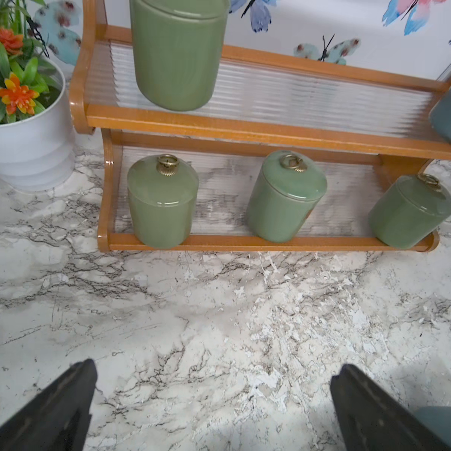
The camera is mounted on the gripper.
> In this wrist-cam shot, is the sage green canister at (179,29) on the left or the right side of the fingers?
Left, that's it.
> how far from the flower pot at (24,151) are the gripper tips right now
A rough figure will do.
12in, roughly.
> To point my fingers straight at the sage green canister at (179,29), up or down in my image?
Looks like up.
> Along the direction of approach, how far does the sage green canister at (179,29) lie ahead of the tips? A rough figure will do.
The sage green canister at (179,29) is 6in ahead.
